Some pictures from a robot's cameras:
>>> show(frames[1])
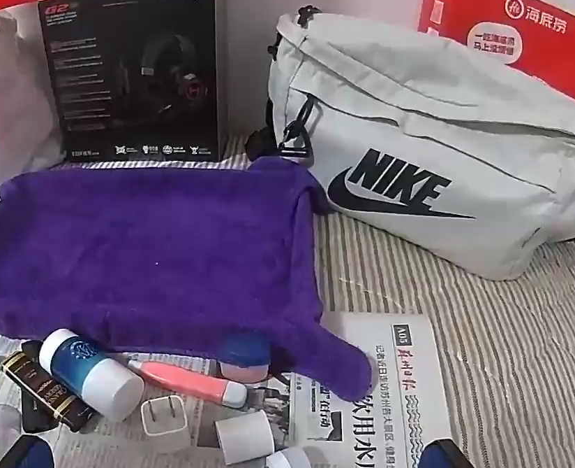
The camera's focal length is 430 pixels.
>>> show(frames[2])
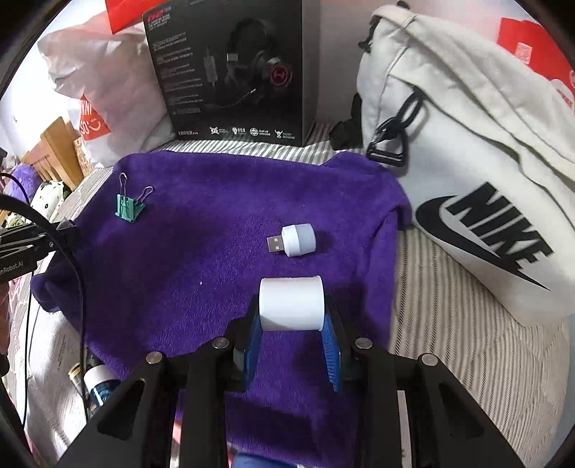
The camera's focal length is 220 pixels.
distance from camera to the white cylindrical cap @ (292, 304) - 10 cm
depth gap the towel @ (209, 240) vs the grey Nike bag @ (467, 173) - 8 cm
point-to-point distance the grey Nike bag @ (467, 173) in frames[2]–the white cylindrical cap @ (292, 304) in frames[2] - 14 cm
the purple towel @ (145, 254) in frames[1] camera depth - 38 cm
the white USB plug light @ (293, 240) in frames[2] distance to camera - 16 cm
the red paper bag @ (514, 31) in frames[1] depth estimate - 41 cm
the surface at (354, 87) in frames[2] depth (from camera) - 25 cm
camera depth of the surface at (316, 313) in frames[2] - 10 cm
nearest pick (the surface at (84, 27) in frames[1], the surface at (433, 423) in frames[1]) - the surface at (433, 423) in frames[1]
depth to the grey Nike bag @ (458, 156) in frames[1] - 36 cm
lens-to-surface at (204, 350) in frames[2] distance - 7 cm
